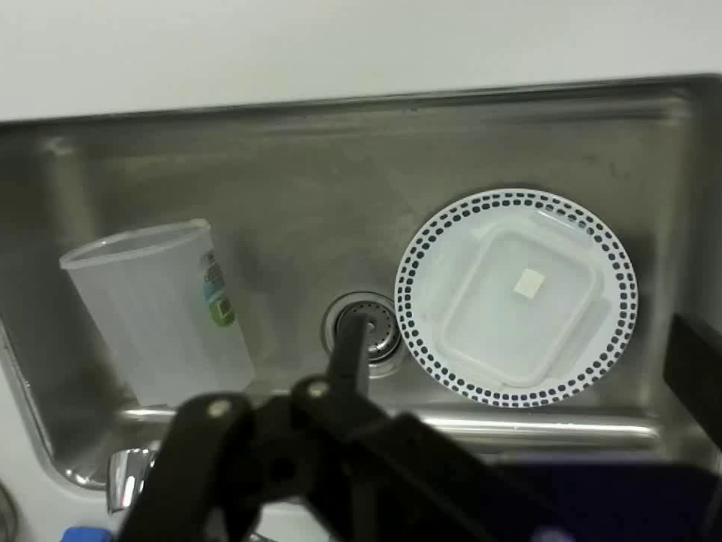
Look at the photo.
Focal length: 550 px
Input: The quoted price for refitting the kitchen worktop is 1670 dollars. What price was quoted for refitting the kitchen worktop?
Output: The quoted price was 1670 dollars.
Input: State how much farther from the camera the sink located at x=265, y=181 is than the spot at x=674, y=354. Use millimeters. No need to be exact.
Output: 487 mm
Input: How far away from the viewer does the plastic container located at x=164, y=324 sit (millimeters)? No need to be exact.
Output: 652 mm
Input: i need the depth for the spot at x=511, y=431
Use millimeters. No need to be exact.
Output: 651 mm
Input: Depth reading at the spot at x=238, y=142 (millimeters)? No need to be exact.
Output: 624 mm
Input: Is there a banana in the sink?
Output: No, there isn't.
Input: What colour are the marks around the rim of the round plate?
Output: The marks around the plate's rim are dark, close to black.
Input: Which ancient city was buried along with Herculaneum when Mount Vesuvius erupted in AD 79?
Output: Pompeii
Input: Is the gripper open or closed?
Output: It looks open.
